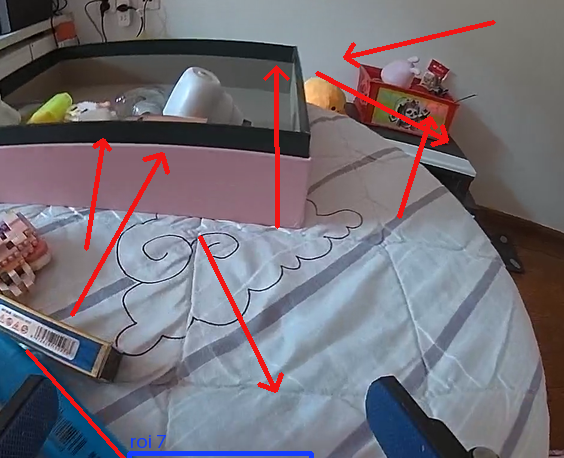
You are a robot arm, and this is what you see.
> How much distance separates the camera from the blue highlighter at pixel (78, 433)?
9.6 centimetres.
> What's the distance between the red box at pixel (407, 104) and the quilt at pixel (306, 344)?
115.4 centimetres.
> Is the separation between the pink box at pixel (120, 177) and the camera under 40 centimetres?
Yes.
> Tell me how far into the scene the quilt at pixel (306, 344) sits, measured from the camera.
15.3 centimetres.
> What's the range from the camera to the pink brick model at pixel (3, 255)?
14.4 centimetres.
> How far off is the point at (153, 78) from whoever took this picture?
37.5 centimetres.
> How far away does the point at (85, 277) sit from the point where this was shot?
16.5 centimetres.
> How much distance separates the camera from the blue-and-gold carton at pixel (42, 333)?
11.7 centimetres.
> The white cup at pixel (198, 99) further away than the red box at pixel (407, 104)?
No.
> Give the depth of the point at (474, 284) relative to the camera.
19.7 centimetres.
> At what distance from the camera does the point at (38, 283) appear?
15.7 centimetres.
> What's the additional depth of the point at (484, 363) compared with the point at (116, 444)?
5.7 centimetres.
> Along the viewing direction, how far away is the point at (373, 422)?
9.9 centimetres.
